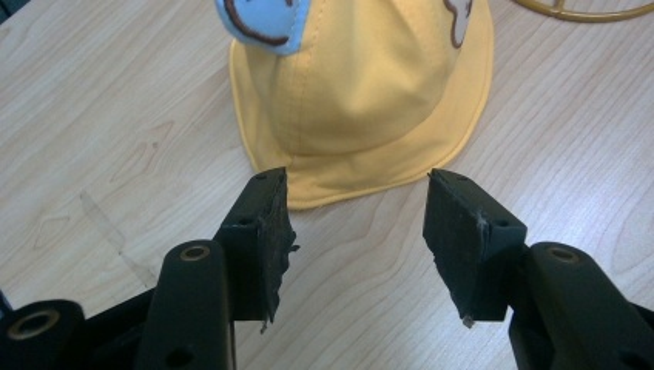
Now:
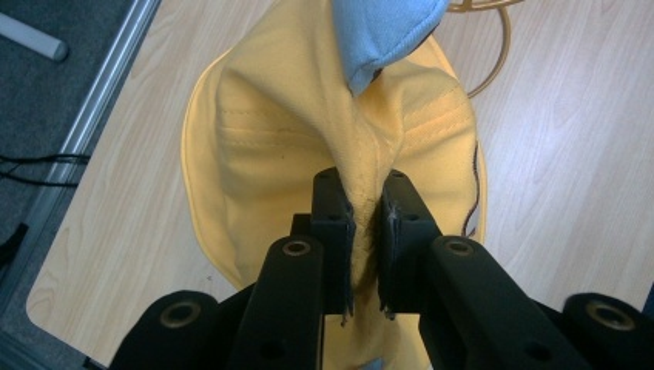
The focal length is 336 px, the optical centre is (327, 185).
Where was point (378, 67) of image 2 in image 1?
moved
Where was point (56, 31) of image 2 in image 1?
out of view
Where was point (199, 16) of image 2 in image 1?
out of view
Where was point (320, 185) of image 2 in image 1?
on the gripper
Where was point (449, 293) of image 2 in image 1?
on the gripper
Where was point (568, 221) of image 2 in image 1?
out of view
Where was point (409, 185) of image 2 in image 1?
on the gripper
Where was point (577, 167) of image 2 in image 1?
out of view
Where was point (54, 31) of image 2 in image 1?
out of view
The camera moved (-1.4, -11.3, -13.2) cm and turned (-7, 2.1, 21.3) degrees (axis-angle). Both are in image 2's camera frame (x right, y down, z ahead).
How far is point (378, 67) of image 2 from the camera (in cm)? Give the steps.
Match in image 1: it moved, so can't triangulate
Estimated depth ≈ 8.7 cm
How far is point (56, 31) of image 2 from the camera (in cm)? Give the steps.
Match in image 1: out of view, so can't triangulate
Estimated depth ≈ 113.9 cm
